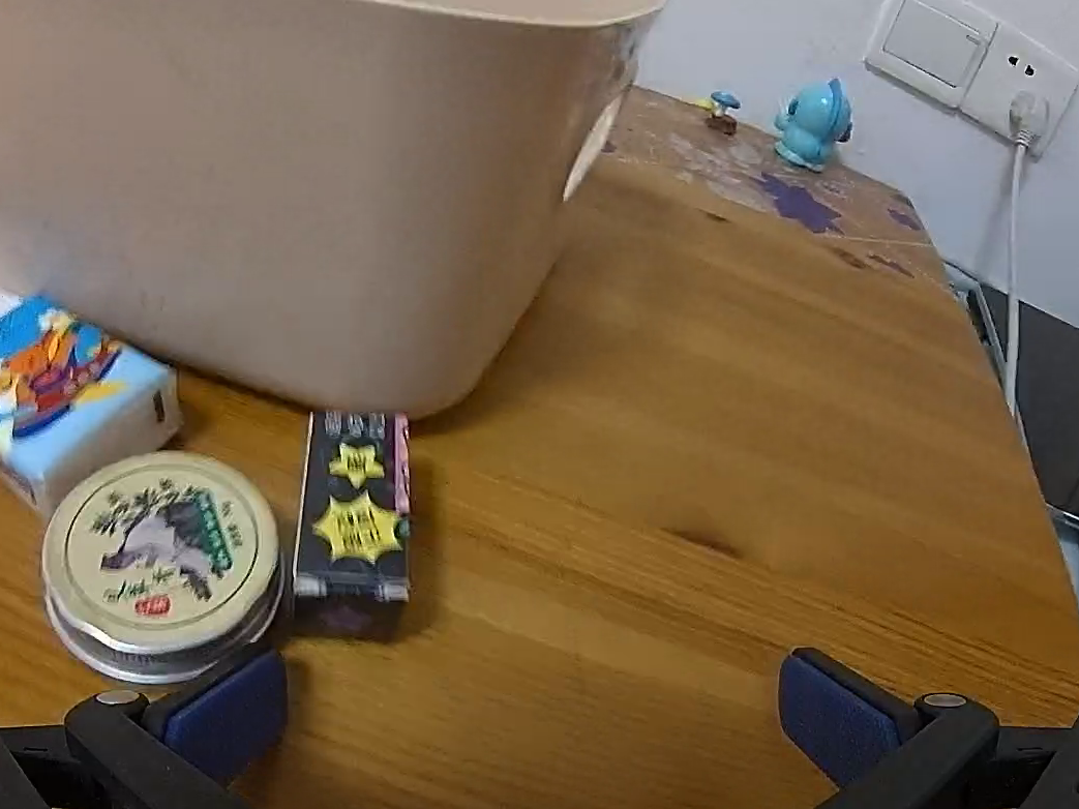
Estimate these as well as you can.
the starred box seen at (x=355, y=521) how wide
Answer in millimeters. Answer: 24 millimeters.
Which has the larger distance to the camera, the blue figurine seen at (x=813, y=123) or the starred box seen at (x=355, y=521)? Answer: The blue figurine.
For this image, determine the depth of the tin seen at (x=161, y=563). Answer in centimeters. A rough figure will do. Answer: 14 centimeters.
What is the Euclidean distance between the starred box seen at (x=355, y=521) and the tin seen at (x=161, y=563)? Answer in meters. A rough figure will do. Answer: 0.04 meters.
